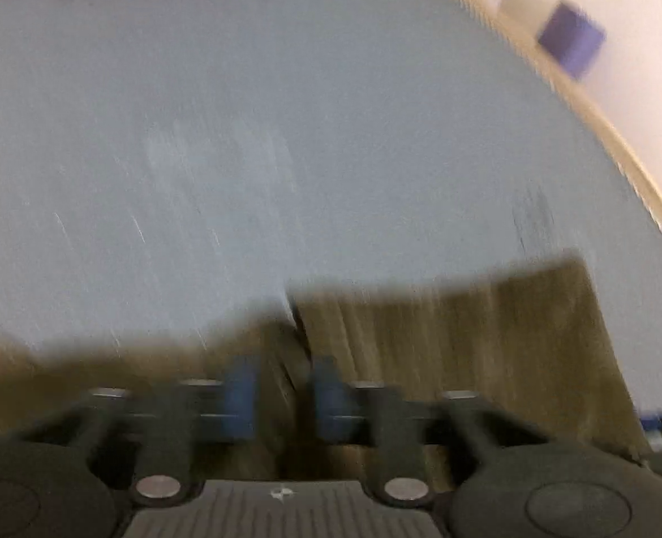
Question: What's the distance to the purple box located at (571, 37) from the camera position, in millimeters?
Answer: 1085

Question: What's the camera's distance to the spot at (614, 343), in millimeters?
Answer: 430

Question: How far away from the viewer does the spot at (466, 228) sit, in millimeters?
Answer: 423

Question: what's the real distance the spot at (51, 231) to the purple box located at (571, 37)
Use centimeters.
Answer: 150.1

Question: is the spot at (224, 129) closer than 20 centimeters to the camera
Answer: no

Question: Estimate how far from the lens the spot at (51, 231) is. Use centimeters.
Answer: 24.7

